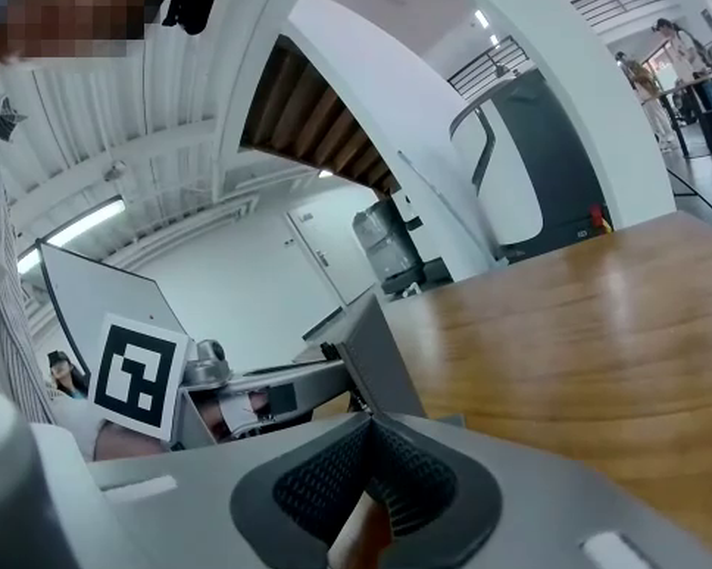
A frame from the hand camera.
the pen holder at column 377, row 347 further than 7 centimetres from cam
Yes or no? Yes.
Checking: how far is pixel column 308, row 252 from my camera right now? 146.5 inches.
